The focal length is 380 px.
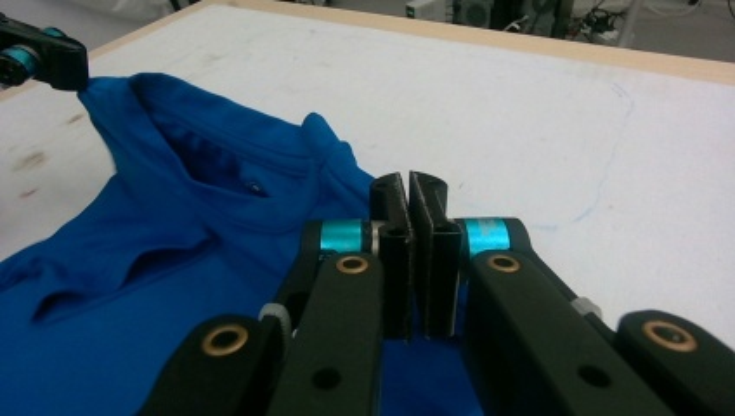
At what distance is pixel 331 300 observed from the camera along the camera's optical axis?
62mm

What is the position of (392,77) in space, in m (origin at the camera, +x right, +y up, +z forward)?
(0.024, 0.122, 0.354)

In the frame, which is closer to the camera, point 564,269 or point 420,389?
point 420,389

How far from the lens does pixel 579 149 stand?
25.3 cm

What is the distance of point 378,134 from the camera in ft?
0.970

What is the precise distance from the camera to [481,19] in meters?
1.447

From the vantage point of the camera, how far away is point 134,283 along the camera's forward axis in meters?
0.216

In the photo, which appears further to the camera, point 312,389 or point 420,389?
point 420,389

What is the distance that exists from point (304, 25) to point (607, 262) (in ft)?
1.427

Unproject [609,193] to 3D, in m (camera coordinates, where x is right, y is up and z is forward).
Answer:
(0.145, 0.009, 0.225)

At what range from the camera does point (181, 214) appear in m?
0.235

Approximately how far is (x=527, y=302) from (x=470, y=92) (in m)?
0.289

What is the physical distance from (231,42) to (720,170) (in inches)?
19.28

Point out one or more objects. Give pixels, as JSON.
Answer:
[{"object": "collar", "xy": [217, 163]}]

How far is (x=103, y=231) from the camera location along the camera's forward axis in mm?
252

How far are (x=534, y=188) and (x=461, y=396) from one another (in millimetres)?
141

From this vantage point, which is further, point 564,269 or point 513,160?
point 513,160

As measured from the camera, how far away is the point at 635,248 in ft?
0.647
